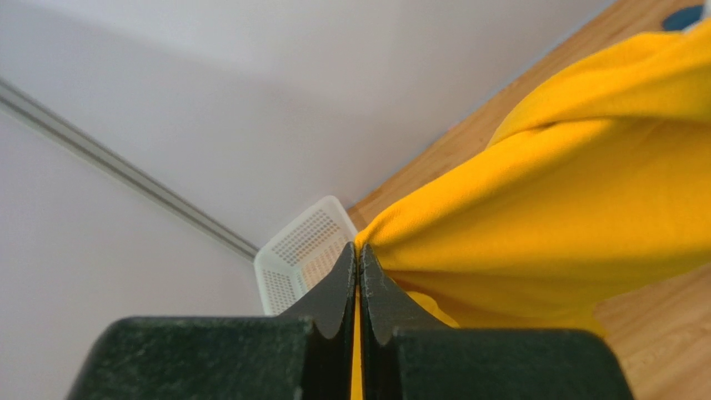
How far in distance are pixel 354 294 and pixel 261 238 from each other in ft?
2.847

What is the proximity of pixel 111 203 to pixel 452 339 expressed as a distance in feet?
2.438

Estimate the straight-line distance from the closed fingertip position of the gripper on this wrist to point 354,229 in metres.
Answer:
0.640

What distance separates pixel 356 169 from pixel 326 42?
0.312 meters

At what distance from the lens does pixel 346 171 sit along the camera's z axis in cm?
90.1

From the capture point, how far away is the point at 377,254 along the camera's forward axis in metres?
0.143

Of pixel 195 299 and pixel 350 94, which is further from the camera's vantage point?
pixel 350 94

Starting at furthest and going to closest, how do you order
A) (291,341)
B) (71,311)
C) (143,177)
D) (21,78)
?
(143,177)
(21,78)
(71,311)
(291,341)

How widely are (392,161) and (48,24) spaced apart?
27.61 inches

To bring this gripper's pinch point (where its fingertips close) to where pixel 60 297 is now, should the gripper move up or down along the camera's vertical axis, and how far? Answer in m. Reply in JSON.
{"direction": "down", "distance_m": 0.098}

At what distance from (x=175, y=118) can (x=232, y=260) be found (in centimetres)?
34.1

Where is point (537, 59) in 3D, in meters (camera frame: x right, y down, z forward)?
(0.452, -0.369, 0.914)

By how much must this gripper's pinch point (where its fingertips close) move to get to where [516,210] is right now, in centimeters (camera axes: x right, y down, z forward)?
(6.8, -1.6, 0.6)

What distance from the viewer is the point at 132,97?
62.9cm

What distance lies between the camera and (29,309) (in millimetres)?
407

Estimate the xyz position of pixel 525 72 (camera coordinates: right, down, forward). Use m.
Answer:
(0.420, -0.334, 0.913)

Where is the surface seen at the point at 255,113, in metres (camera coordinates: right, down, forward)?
(-0.212, -0.182, 0.730)

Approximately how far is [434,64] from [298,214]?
19.14 inches

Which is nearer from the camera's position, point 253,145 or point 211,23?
point 211,23

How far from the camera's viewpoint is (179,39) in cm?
60.5

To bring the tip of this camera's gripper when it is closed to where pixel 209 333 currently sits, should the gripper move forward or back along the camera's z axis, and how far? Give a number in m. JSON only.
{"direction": "back", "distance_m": 0.117}

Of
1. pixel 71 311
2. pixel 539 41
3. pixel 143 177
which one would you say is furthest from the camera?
pixel 539 41

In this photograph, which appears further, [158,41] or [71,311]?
[158,41]

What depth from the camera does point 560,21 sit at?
874 mm

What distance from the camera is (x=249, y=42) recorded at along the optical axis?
0.648 metres

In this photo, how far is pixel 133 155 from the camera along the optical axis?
687 mm

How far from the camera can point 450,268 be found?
150mm
